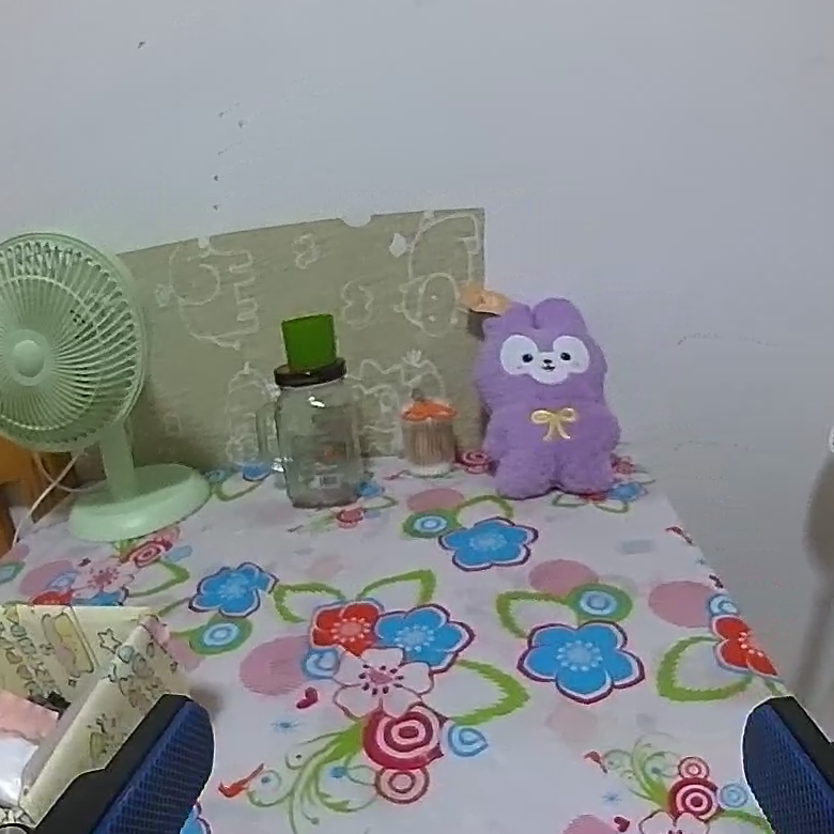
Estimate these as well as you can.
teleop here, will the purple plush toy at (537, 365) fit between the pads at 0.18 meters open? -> Yep.
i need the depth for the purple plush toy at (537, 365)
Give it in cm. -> 65.0 centimeters.
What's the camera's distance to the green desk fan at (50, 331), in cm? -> 47.8 centimeters.
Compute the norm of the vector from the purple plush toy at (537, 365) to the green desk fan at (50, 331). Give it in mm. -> 470 millimeters.
